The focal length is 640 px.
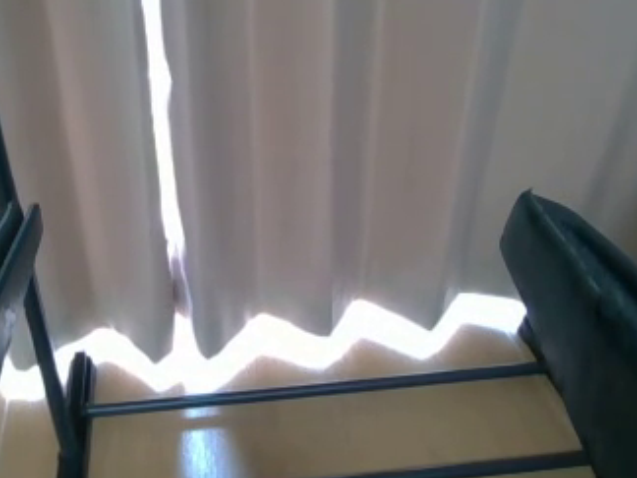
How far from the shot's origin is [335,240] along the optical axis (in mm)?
952

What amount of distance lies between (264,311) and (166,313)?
164 mm

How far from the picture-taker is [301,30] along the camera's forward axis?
2.478 feet

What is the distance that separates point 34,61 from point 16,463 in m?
0.564

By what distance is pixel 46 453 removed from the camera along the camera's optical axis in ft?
2.898

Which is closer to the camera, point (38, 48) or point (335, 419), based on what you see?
point (38, 48)

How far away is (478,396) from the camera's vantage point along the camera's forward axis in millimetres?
1021

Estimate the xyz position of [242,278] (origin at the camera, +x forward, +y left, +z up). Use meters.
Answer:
(0.979, 0.121, -0.058)

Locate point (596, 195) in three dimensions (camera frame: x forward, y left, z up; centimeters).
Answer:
(101.6, -40.1, 6.4)

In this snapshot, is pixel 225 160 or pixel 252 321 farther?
pixel 252 321

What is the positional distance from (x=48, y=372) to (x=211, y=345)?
12.09 inches

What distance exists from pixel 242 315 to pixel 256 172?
263mm

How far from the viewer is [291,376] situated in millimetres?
1023

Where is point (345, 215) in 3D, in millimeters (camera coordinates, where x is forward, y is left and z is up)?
(933, -32, 35)

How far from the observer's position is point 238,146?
84.5 centimetres

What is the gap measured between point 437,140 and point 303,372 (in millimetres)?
413

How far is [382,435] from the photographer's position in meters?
0.952

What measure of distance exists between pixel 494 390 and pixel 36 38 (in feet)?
2.705

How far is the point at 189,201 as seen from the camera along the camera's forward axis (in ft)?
2.775

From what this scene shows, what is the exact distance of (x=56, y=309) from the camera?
0.945 meters

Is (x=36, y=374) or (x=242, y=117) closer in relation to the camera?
(x=242, y=117)
